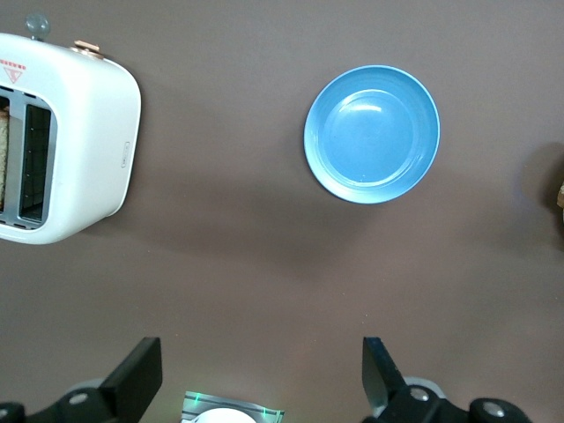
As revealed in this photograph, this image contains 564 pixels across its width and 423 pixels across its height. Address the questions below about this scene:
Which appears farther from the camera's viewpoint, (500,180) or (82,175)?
(500,180)

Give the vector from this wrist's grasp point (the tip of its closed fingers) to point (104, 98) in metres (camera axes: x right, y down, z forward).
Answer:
(-0.201, -0.199, 0.231)

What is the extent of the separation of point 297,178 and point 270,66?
16.9 cm

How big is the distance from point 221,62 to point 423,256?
448 millimetres

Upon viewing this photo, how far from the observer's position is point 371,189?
1.744 ft

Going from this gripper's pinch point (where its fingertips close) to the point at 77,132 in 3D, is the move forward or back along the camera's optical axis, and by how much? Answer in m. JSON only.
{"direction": "forward", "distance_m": 0.199}

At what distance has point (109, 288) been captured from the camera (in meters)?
0.590

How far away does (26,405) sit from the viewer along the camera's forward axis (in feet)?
2.153

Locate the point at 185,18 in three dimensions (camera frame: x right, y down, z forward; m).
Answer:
(-0.139, -0.276, 0.474)

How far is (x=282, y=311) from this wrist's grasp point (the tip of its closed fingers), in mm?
455

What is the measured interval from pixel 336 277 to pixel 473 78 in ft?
1.225

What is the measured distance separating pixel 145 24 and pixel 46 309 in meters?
0.508

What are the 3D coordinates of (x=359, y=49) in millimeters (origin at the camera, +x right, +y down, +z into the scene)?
(108, -238, 488)

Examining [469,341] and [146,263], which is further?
[469,341]

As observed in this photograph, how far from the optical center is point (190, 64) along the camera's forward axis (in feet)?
1.611

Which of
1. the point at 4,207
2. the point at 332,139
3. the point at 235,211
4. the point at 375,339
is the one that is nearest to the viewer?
the point at 375,339

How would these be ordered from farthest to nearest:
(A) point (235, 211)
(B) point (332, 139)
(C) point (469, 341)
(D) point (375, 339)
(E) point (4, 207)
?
(C) point (469, 341) > (A) point (235, 211) > (B) point (332, 139) > (E) point (4, 207) > (D) point (375, 339)

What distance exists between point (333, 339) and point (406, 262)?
19.4 cm

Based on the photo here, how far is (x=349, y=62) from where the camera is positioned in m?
0.493

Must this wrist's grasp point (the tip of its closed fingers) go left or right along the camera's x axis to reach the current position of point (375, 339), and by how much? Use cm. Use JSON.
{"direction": "right", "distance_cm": 4.9}

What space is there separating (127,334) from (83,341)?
84 millimetres

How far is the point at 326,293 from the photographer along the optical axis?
1.960ft

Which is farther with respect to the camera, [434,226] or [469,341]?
[469,341]

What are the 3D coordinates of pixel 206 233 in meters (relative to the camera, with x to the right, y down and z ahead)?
(-0.129, 0.029, 0.563)

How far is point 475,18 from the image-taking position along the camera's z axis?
0.479 metres

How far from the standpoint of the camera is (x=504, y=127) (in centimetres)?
52.1

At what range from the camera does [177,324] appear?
61.1cm
